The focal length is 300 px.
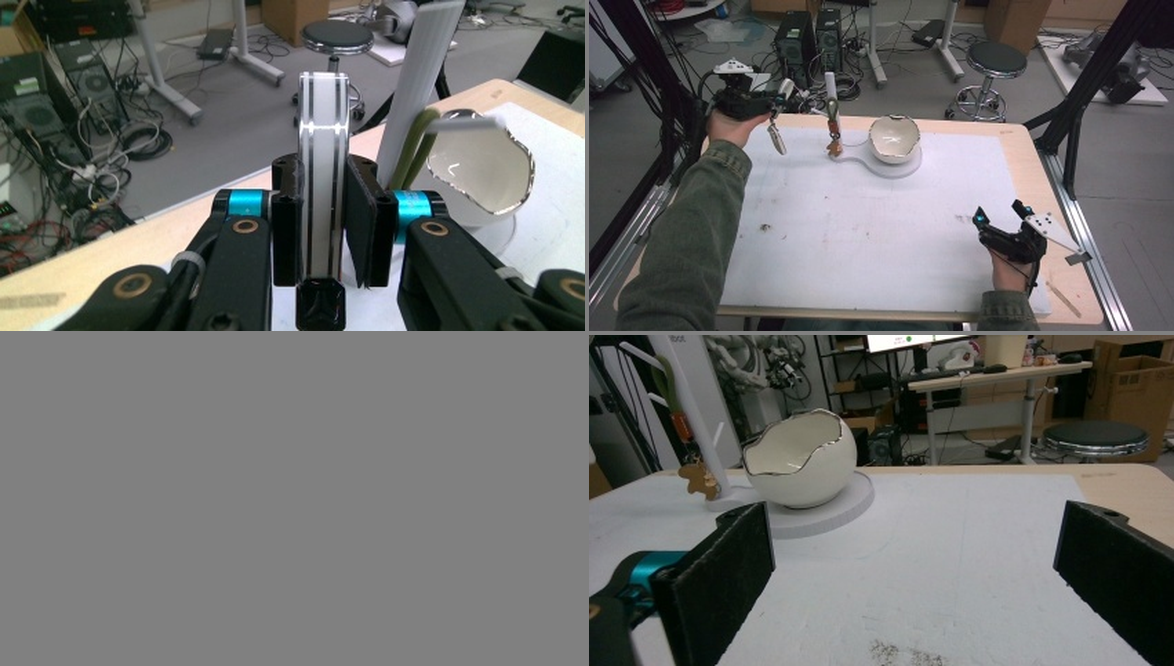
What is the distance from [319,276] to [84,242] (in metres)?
1.205

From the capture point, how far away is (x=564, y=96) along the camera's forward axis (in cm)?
168.9

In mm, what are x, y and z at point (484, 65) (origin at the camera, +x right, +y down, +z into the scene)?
(1340, -701, 2087)

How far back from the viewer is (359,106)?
157.1cm

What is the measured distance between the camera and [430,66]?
0.520 ft

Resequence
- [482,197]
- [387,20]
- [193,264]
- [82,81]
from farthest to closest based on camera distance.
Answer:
[387,20], [82,81], [482,197], [193,264]

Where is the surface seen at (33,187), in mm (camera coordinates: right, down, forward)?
(-1051, 88, 1205)

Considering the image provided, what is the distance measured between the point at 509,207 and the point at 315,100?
29.1 cm

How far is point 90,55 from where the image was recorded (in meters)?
1.326

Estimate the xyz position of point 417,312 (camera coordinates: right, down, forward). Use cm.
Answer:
(2.9, 3.4, 6.8)

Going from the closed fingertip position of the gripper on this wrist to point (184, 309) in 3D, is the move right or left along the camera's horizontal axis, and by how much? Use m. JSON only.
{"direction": "left", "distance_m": 0.029}

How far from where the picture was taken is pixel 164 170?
1306 millimetres

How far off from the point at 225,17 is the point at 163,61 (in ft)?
1.860

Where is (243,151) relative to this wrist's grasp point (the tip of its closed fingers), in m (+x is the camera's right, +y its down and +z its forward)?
(-0.240, -0.074, 1.292)

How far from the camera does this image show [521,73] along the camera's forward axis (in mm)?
1846

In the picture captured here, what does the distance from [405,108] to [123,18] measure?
2649 mm

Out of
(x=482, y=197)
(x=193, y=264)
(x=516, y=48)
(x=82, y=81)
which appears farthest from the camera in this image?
(x=516, y=48)

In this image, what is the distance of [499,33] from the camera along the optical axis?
8.268 ft

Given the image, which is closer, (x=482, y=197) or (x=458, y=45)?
(x=482, y=197)

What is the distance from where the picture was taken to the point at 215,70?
1.948 meters

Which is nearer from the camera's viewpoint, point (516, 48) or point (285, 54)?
point (285, 54)

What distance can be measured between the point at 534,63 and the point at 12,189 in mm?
2624

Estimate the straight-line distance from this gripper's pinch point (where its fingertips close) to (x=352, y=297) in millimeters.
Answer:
227

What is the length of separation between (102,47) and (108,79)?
1.098 meters

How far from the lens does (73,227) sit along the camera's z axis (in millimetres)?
1054

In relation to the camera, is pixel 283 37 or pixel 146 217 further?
pixel 283 37

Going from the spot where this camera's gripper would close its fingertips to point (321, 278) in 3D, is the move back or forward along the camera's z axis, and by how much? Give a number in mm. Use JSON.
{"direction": "back", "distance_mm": 26}
